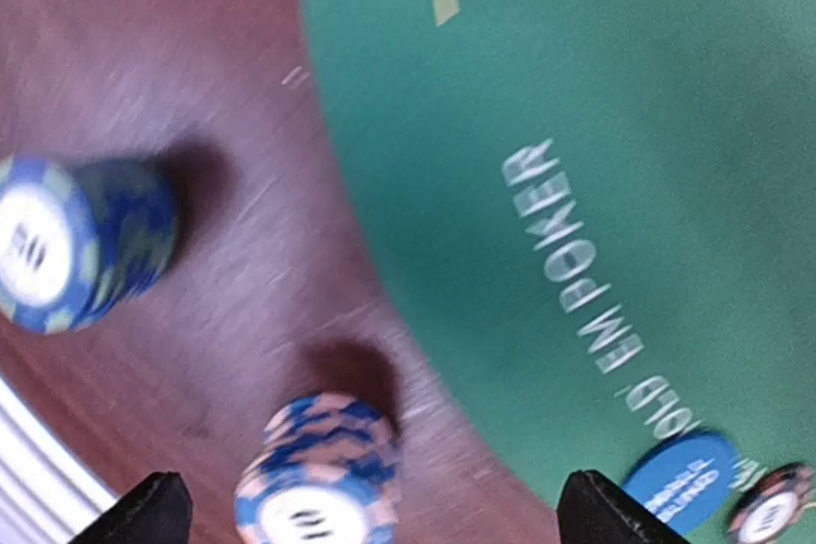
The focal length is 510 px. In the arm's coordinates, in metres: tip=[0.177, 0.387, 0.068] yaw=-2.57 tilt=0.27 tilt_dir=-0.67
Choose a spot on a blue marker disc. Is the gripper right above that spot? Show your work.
Blue marker disc: at (681, 484)
Where the gripper would land: (390, 393)
Error right in the picture ≈ 0.102 m
Error up in the picture ≈ -0.041 m
Picture right, in the arm's axes = (cos(yaw), sin(yaw)) = (cos(-2.57), sin(-2.57)) = (-0.841, -0.541)
Picture up, in the arm's axes = (-sin(yaw), cos(yaw)) = (0.541, -0.841)
Move = error right × picture right + error up × picture up = 0.102 × (-0.841, -0.541) + (-0.041) × (0.541, -0.841) = (-0.108, -0.021) m
New position = tip + move = (0.177, 0.387) + (-0.108, -0.021) = (0.069, 0.366) m
Distance to move = √((-0.108)² + (-0.021)²) = 0.110 m
Lined up (within 0.02 m)? 0.110 ≥ 0.02, so no
